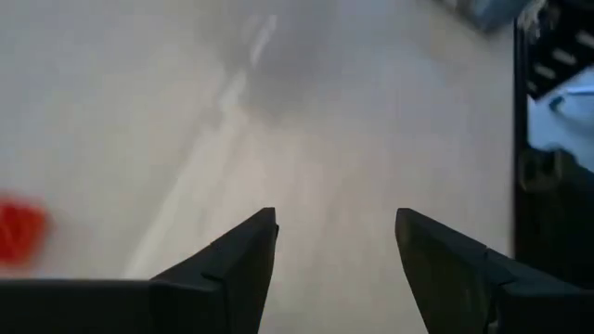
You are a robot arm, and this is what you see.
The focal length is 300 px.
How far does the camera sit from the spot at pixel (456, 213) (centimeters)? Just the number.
33.2
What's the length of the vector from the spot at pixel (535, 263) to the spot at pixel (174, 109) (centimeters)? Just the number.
41.8
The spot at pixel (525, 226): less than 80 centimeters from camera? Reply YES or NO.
YES
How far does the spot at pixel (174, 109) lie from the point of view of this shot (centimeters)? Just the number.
30.4
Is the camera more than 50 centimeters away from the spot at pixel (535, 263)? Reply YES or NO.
NO
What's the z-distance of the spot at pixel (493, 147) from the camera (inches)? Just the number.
15.1
